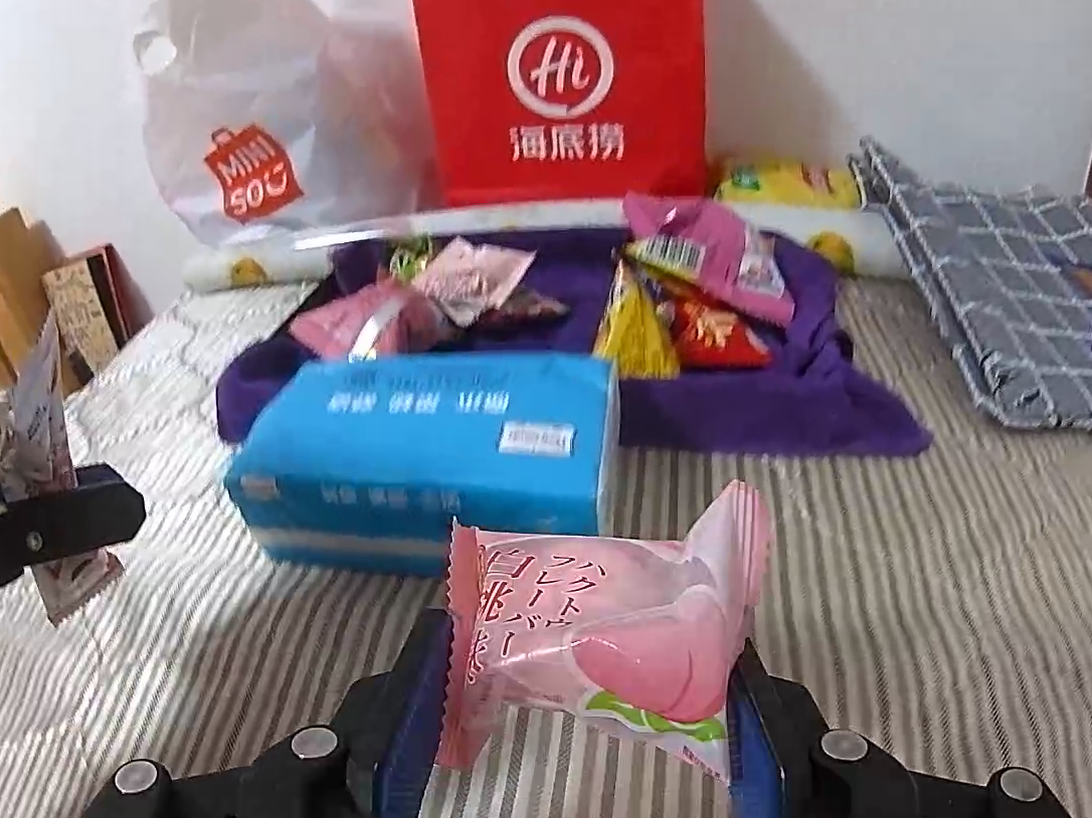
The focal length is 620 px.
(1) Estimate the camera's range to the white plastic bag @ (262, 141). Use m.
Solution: 0.423 m
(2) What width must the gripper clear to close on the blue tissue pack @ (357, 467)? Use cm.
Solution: 9.4 cm
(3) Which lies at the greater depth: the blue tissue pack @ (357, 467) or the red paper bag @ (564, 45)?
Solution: The red paper bag
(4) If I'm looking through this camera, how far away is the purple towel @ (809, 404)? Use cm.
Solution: 27.5 cm
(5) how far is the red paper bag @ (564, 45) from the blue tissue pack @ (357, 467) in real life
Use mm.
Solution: 374 mm
